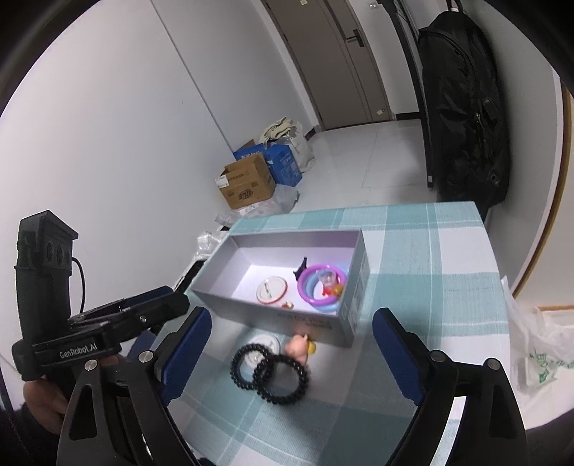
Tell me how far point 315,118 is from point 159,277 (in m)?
2.302

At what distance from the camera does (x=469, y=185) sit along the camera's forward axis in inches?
12.75

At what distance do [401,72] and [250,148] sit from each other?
175.3 cm

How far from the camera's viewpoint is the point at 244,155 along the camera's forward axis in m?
1.303

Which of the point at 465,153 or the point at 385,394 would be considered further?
the point at 465,153

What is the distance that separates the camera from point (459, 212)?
24.2 centimetres

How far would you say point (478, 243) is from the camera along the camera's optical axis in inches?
7.70

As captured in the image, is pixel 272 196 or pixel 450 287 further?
pixel 272 196

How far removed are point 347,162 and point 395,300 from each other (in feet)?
4.825

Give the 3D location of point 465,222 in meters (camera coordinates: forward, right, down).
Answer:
(0.226, 0.229, -0.035)

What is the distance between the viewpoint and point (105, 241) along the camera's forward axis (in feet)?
2.286

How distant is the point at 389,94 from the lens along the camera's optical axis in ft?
5.617

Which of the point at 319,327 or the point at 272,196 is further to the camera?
the point at 272,196

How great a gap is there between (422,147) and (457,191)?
1.268 meters

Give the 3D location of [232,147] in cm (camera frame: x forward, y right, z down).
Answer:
(131.5, -40.2, -66.7)

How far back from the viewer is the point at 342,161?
152.8 centimetres

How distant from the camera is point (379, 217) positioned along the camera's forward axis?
307mm

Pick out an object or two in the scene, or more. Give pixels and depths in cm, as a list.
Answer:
- table (423, 272): 21.0 cm
- grey box (251, 305): 19.2 cm
- lilac-grey box (273, 315): 19.1 cm
